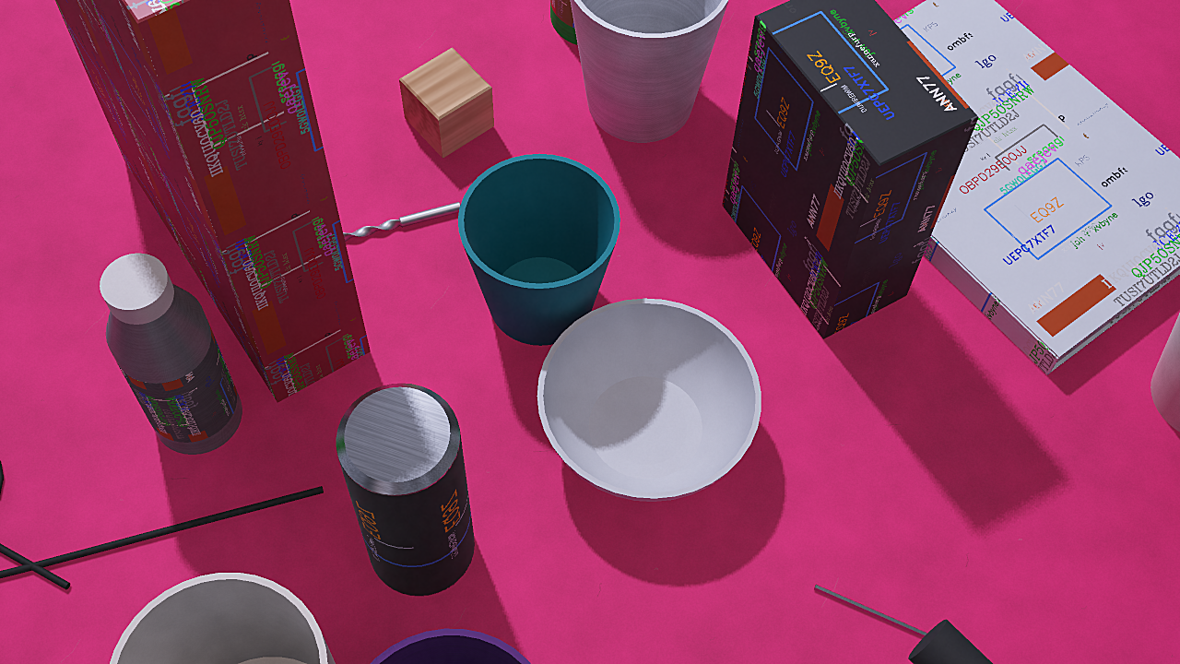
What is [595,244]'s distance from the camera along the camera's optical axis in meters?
0.779

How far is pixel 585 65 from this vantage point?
0.824 m

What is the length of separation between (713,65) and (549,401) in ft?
0.882

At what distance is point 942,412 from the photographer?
77.9 centimetres

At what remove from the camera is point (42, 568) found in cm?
72.2

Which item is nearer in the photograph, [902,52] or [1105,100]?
[902,52]

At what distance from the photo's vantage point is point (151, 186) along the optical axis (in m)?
0.781

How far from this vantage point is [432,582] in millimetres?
704

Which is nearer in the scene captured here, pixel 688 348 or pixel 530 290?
pixel 530 290

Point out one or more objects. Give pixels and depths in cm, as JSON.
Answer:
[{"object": "bowl", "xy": [649, 399], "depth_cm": 77.4}]

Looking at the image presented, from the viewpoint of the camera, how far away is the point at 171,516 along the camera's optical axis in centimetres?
74.0

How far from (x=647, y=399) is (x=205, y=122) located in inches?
11.67

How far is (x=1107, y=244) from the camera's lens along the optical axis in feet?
2.660

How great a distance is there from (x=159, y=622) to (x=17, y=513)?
169mm

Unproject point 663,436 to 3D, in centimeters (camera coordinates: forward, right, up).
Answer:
(76.4, 3.9, -5.5)

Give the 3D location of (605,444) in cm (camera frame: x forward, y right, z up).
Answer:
(76.1, 0.8, -5.9)

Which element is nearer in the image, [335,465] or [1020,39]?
[335,465]

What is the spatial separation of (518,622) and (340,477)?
12.2 centimetres
